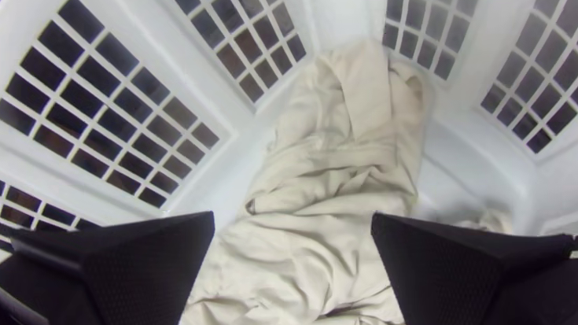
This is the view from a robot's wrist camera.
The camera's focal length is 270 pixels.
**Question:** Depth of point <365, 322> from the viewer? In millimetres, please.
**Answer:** 217

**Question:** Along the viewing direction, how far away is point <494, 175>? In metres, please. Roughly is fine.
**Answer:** 0.23

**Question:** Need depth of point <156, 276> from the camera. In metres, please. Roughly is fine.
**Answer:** 0.07

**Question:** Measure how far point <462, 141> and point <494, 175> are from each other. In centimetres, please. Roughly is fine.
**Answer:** 5

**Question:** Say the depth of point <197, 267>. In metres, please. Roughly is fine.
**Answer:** 0.09

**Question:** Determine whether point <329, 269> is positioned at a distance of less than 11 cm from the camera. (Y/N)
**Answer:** N

